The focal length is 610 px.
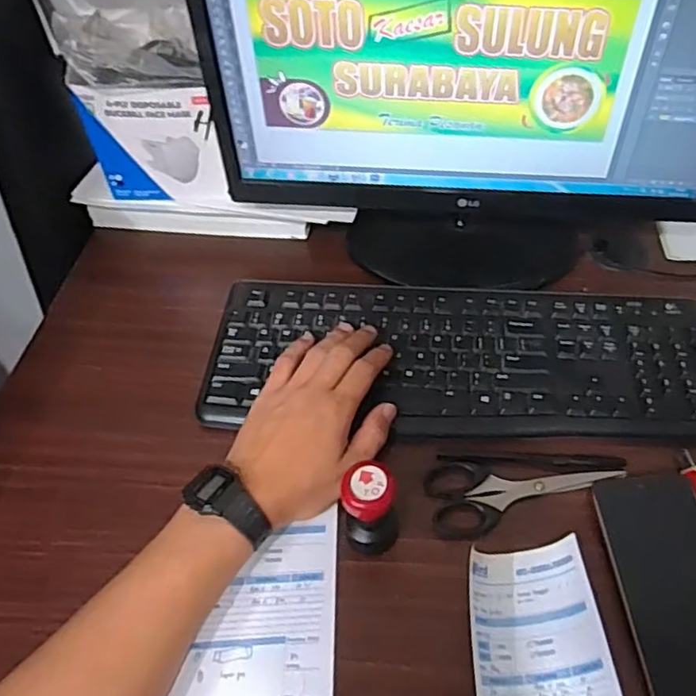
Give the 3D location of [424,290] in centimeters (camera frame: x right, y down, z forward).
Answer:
(7.4, -5.5, 56.4)

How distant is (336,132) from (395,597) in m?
0.364

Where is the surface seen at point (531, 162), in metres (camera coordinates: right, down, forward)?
(0.160, -0.162, 0.502)

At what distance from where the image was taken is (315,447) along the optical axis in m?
0.441

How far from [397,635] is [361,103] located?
39.3 cm

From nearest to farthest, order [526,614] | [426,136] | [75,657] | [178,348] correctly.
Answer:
[75,657] → [526,614] → [426,136] → [178,348]

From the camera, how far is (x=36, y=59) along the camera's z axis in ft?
1.888

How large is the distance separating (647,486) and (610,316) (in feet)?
0.540

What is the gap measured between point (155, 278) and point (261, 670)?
1.299 feet

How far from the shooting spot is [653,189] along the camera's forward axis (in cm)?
50.3

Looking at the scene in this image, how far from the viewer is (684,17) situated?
15.63 inches

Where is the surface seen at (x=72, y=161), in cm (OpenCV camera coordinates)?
(-27.2, -19.0, 63.6)

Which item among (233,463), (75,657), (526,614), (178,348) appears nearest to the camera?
(75,657)

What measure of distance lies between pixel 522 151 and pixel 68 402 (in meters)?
0.429

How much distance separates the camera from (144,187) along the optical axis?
608 mm

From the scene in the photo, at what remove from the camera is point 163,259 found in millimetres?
678

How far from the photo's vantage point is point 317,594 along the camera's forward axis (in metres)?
0.427

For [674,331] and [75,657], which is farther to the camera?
[674,331]

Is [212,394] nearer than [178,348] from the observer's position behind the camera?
Yes

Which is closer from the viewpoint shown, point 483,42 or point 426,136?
point 483,42

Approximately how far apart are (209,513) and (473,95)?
1.194ft

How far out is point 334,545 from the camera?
44.6 cm

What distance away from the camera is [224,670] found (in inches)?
15.90
